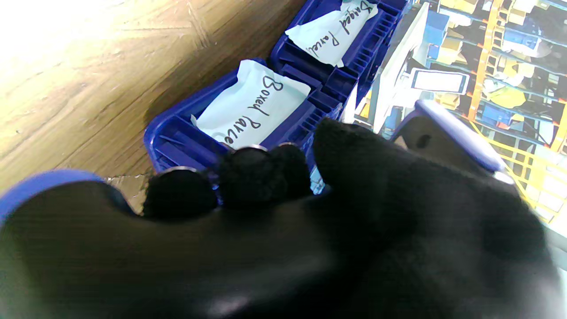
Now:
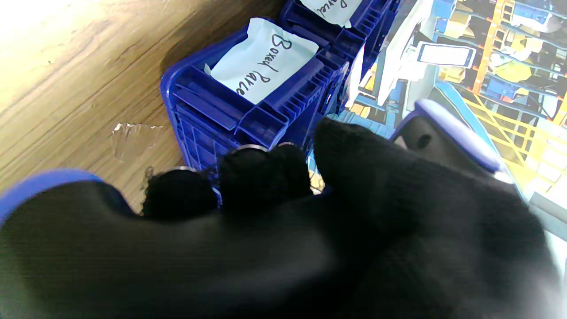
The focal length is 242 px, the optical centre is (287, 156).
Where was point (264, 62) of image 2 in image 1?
[254, 105]
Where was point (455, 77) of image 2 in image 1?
[449, 103]
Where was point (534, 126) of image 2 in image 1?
[532, 154]
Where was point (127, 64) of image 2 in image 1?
[107, 121]
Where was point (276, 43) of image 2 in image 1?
[267, 85]
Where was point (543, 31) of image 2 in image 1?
[534, 56]
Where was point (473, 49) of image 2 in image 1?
[466, 75]
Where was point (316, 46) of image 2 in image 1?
[308, 88]
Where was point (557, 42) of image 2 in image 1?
[549, 67]
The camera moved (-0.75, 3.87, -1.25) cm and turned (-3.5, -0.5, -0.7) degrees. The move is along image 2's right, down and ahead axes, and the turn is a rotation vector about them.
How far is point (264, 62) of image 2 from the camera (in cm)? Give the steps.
Match in image 1: (254, 105)
Lens distortion: small
Corrected for the turn = (254, 105) rotated by (3.5, 0.5, 0.7) degrees = (256, 89)
Disparity in y = 89 - 62 = 27 px
Pixels from centre = 89 - 156 = -67 px
Depth = (focal length × move down - pixels from centre × move ahead) / disparity = (242 × 3.87 - (-67) × (-1.25)) / 27 = (936.54 - 83.75) / 27 = 852.79 / 27 = 31.6 cm
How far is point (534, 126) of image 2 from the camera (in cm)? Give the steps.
Match in image 1: (532, 154)
Lens distortion: small
Corrected for the turn = (532, 154) rotated by (3.5, 0.5, 0.7) degrees = (537, 142)
Disparity in y = 142 - 126 = 16 px
Pixels from centre = 142 - 156 = -14 px
Depth = (focal length × move down - pixels from centre × move ahead) / disparity = (242 × 3.87 - (-14) × (-1.25)) / 16 = (936.54 - 17.5) / 16 = 919.04 / 16 = 57.4 cm
